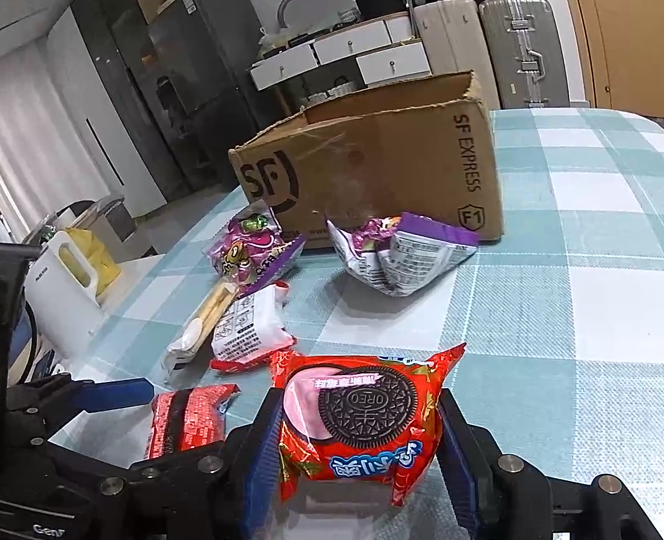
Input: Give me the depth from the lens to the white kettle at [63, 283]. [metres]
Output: 0.586 metres
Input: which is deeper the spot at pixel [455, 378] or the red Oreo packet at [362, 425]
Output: the spot at pixel [455, 378]
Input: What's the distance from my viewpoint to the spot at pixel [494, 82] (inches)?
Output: 53.6 inches
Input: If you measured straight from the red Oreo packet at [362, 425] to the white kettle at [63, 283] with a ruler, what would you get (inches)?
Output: 30.1 inches
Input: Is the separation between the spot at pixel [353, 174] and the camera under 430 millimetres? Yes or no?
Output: yes
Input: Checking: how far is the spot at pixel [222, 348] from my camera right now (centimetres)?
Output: 21.0 centimetres
